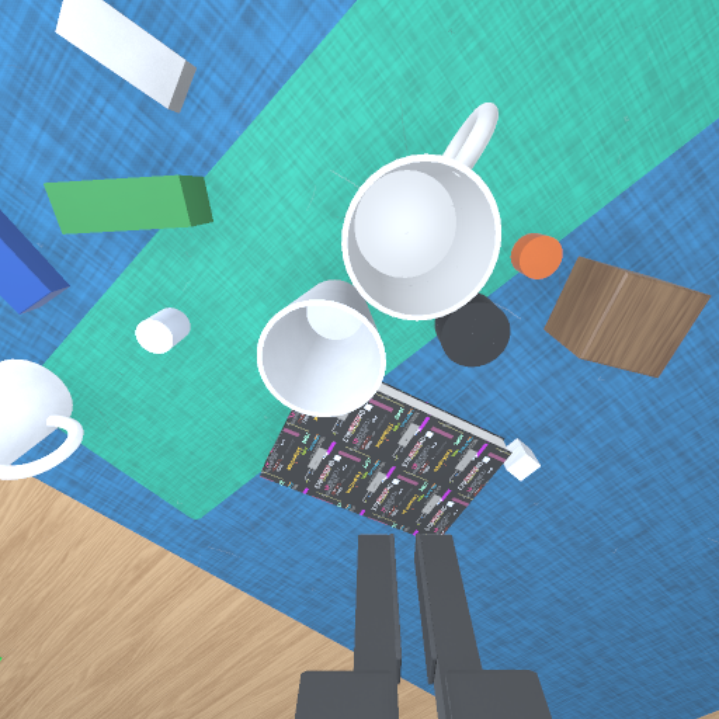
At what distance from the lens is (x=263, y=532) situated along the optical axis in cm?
41.4

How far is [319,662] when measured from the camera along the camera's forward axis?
5.236 feet

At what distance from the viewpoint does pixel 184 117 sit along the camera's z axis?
0.26 meters

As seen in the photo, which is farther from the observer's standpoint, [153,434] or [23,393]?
[153,434]

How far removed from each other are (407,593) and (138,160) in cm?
50.7

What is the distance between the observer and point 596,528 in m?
0.40

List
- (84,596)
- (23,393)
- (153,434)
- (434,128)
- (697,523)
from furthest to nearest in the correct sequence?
(84,596) > (697,523) > (153,434) > (23,393) > (434,128)

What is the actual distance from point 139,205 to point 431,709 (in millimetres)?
2352

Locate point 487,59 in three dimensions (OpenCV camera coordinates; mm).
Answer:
(82, -189, 236)

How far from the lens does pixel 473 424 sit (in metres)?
0.35

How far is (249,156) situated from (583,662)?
2.364 ft

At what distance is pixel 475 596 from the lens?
452 millimetres

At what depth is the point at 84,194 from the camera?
240 millimetres

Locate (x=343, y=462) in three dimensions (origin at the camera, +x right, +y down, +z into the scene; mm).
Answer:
(-14, 95, 344)

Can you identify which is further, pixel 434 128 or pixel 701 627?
pixel 701 627

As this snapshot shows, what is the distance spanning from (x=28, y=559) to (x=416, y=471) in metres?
1.69

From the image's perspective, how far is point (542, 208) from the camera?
0.27 m

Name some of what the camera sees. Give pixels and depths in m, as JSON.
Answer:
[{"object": "book", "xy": [389, 461], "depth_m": 0.342}, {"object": "cap", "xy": [473, 332], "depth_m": 0.277}, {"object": "cube", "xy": [622, 316], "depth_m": 0.239}, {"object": "cup", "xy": [323, 351], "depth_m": 0.294}, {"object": "block", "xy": [129, 204], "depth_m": 0.242}, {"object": "mug", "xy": [426, 228], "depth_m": 0.274}]
